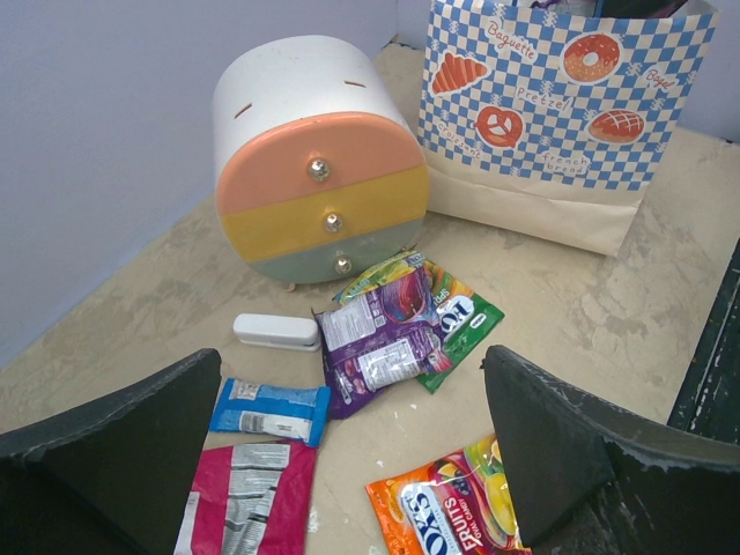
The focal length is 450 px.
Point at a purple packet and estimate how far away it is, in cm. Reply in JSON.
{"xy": [378, 340], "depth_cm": 50.6}
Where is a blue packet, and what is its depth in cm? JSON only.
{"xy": [289, 413], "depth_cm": 48.3}
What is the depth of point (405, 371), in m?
0.49
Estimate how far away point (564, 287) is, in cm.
57.4
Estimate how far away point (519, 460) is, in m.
0.11
